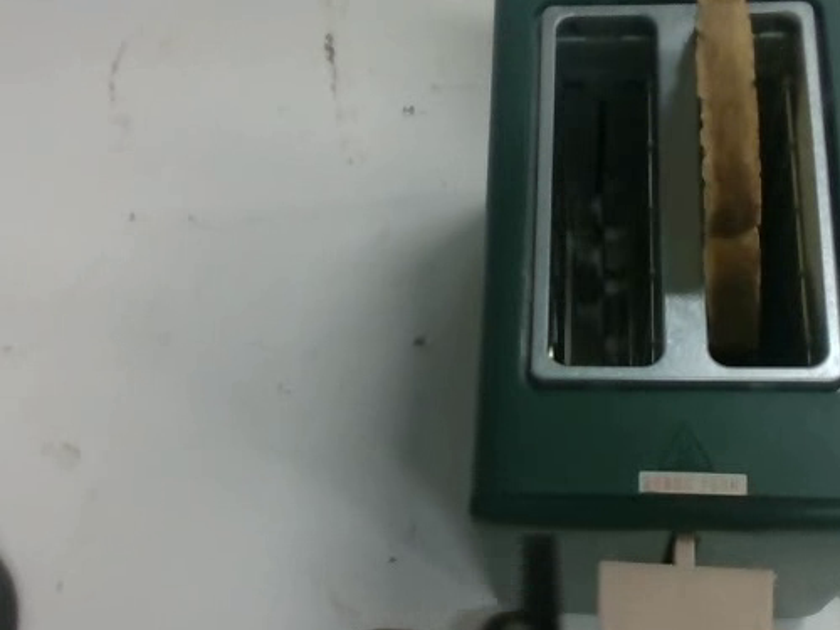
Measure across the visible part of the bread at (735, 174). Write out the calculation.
Physical size ~ 1.5 cm
Endpoints: (700, 176), (759, 173)
Size in the image = sqrt((759 - 700)**2 + (176 - 173)**2) = 59 px
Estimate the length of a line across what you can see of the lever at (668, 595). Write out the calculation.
Physical size ~ 5.2 cm
Endpoints: (599, 591), (773, 601)
Size in the image = sqrt((773 - 599)**2 + (601 - 591)**2) = 174 px
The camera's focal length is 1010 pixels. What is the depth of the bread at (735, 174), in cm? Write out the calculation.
Depth = focal length * physical size / size in the image = 1010 * 1.5 / 59 = 25.7 cm
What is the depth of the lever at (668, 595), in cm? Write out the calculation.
Depth = focal length * physical size / size in the image = 1010 * 5.2 / 174 = 30.2 cm
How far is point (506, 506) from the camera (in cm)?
29.4
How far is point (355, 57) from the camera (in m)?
0.552
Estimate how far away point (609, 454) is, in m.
0.293
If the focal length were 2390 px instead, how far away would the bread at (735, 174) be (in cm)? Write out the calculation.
Depth = focal length * physical size / size in the image = 2390 * 1.5 / 59 = 60.8 cm
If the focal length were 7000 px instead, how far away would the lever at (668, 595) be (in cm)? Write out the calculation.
Depth = focal length * physical size / size in the image = 7000 * 5.2 / 174 = 209.2 cm
